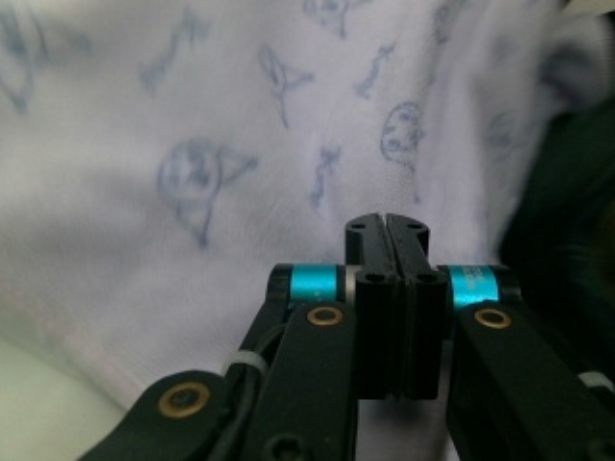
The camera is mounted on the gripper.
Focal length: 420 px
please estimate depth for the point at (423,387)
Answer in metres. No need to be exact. 0.08
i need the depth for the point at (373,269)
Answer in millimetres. 84
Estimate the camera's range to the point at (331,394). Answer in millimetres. 55
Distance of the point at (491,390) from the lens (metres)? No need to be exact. 0.06
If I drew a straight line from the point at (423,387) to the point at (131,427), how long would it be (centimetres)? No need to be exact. 5
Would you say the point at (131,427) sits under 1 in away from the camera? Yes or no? No.
